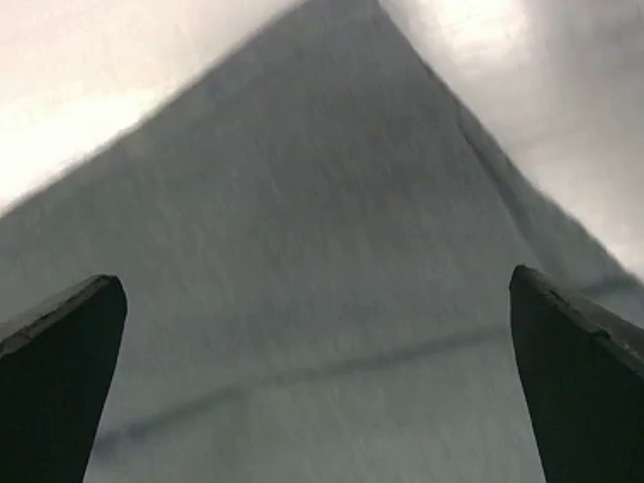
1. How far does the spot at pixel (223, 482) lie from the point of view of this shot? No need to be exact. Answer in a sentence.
Seen from the camera, the spot at pixel (223, 482) lies at a depth of 9 inches.
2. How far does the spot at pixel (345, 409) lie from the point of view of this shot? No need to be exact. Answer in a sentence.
Seen from the camera, the spot at pixel (345, 409) lies at a depth of 9 inches.
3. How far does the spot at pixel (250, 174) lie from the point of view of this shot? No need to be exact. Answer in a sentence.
Seen from the camera, the spot at pixel (250, 174) lies at a depth of 8 inches.
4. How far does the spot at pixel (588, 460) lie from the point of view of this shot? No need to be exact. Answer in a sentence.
Seen from the camera, the spot at pixel (588, 460) lies at a depth of 4 inches.
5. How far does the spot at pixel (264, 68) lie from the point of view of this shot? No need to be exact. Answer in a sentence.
Seen from the camera, the spot at pixel (264, 68) lies at a depth of 8 inches.
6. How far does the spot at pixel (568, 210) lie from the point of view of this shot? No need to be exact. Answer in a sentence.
Seen from the camera, the spot at pixel (568, 210) lies at a depth of 8 inches.
